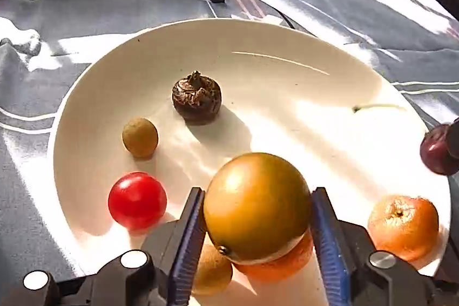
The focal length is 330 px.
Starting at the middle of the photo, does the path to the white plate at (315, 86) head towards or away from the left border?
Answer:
Away from.
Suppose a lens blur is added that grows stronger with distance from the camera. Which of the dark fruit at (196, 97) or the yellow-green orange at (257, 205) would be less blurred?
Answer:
The yellow-green orange.
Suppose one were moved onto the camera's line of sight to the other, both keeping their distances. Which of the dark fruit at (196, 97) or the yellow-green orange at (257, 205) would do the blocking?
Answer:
The yellow-green orange.
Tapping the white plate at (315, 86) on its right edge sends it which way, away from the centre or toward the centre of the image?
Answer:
Toward the centre.
